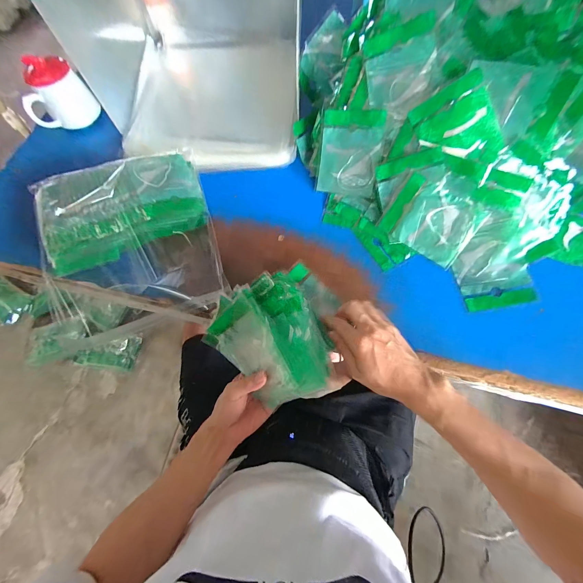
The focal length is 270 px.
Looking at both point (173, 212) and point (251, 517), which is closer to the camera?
point (251, 517)

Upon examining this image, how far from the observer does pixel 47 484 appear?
980 mm

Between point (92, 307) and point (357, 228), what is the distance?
1.128m

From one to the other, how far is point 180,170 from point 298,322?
345mm

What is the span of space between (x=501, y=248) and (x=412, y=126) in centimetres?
23.6

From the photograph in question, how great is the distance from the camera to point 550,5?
37.5cm

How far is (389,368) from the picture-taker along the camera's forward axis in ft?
1.089

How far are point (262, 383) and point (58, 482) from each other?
1156 mm

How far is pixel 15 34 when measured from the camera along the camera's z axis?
1539 mm

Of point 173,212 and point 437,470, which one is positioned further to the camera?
point 437,470

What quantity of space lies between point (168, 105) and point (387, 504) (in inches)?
38.78

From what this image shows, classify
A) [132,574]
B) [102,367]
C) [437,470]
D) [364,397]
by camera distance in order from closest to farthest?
[132,574] < [364,397] < [437,470] < [102,367]

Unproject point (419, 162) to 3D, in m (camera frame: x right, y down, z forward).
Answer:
(0.204, -0.205, 0.435)

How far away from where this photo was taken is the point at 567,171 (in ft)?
1.310

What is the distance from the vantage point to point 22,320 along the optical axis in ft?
3.715

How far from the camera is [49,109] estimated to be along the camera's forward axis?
0.507 metres

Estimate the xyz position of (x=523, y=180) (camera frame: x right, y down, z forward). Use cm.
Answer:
(34.9, -16.7, 41.3)

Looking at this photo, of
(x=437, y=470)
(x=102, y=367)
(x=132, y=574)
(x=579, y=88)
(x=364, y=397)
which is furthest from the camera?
(x=102, y=367)

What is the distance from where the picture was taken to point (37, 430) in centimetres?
103.1

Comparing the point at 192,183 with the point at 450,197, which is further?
the point at 192,183

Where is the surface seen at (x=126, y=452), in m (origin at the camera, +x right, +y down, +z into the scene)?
(-0.597, 0.581, 0.991)

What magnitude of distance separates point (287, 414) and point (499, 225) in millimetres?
488

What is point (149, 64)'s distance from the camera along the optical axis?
0.603 m
